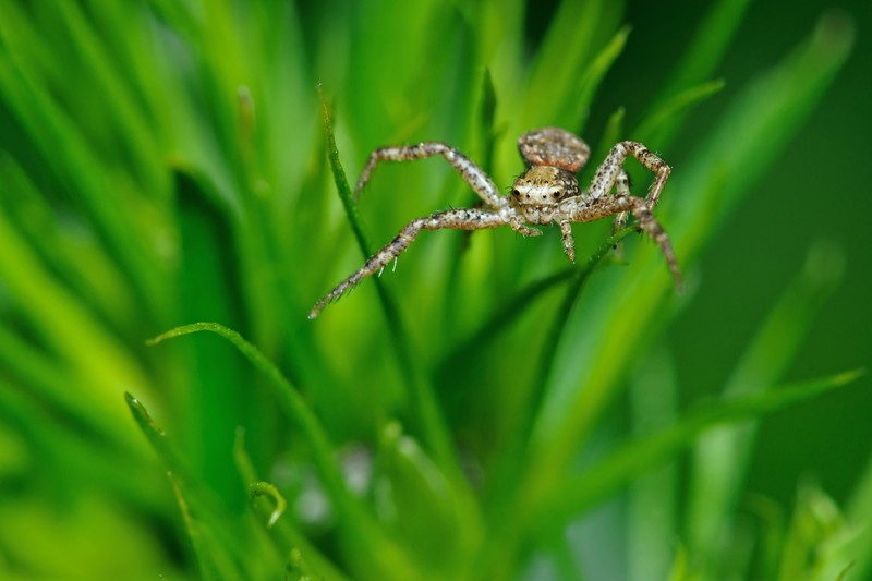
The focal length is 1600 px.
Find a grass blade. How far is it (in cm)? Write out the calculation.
Location: (397, 330)
Opposite edges: (318, 88), (459, 481)
Apparent span = sqrt((459 - 318)^2 + (481 - 88)^2) = 418 px
Physical span ≈ 1.5 cm
Distance from the camera = focal length * physical span / apparent span = 1600 * 1.5 / 418 = 5.7 cm
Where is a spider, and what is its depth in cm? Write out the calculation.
Location: (528, 196)
Opposite edges: (354, 196), (668, 173)
Apparent span = sqrt((668 - 354)^2 + (196 - 173)^2) = 315 px
Physical span ≈ 1.3 cm
Distance from the camera = focal length * physical span / apparent span = 1600 * 1.3 / 315 = 6.6 cm
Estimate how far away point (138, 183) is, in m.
0.069
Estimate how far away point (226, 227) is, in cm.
5.8
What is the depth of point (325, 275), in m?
0.063
